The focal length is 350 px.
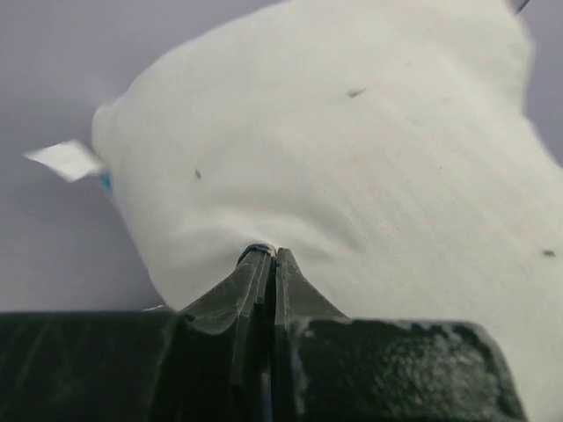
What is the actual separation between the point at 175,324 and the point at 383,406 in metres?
0.022

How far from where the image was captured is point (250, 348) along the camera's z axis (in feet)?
0.239

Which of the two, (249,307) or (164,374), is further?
(249,307)

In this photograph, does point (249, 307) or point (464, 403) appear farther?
point (249, 307)

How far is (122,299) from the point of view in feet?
1.688

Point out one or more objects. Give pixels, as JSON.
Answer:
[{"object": "pillow", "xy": [352, 157]}, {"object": "small white tag", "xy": [63, 157]}]

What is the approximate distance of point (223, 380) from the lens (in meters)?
0.058

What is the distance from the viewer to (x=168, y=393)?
35 mm

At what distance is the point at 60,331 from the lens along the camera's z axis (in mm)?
34

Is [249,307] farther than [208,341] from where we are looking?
Yes

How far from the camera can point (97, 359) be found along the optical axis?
0.032m

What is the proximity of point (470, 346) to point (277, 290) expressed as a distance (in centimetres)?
6.7

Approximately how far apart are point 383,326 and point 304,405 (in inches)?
0.42

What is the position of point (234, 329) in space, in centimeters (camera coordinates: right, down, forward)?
(-0.9, 2.1, 6.3)

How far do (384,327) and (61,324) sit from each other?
1.27 inches

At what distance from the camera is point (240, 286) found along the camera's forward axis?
0.096 metres

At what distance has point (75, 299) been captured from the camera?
1.457 feet

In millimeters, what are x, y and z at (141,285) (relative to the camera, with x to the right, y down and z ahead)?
(-217, 107, 517)
